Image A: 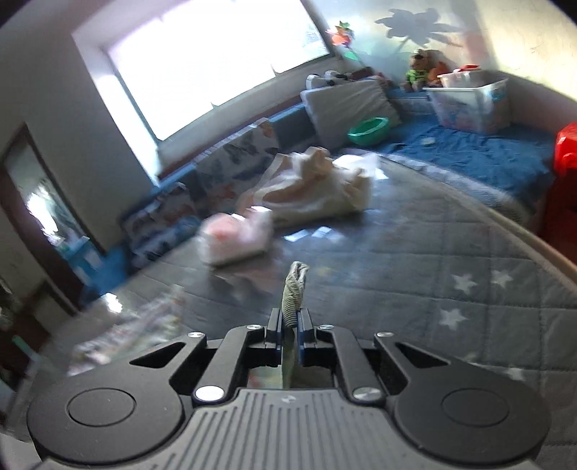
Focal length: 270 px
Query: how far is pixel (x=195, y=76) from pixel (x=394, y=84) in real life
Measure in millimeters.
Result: Roughly 1897mm
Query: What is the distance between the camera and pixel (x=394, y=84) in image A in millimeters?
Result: Roughly 1735mm
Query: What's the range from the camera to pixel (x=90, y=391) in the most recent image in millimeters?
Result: Roughly 45mm
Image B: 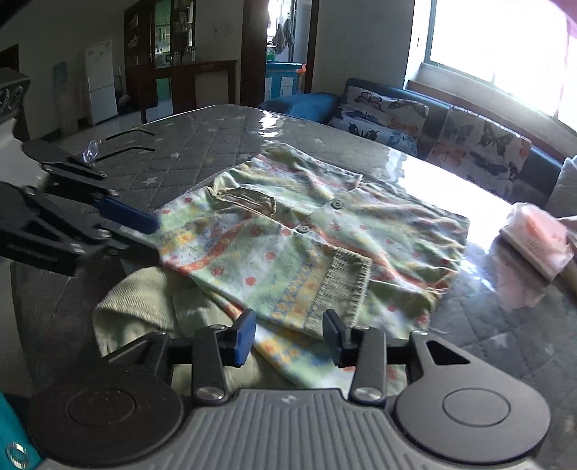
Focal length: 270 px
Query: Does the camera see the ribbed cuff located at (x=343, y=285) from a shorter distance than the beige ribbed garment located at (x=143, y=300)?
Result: No
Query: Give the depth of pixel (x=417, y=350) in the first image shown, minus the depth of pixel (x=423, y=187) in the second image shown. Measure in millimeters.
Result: -332mm
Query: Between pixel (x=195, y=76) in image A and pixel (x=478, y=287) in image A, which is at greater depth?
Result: Pixel (x=195, y=76) in image A
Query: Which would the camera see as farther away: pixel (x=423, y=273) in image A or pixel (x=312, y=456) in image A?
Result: Pixel (x=423, y=273) in image A
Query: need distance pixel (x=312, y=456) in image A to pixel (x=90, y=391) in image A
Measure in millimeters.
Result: Roughly 53mm
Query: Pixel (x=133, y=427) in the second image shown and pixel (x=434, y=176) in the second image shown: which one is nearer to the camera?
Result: Pixel (x=133, y=427) in the second image shown
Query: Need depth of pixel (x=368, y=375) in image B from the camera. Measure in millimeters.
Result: Roughly 65mm
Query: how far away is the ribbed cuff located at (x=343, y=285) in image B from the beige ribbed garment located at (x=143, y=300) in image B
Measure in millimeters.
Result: Roughly 159mm
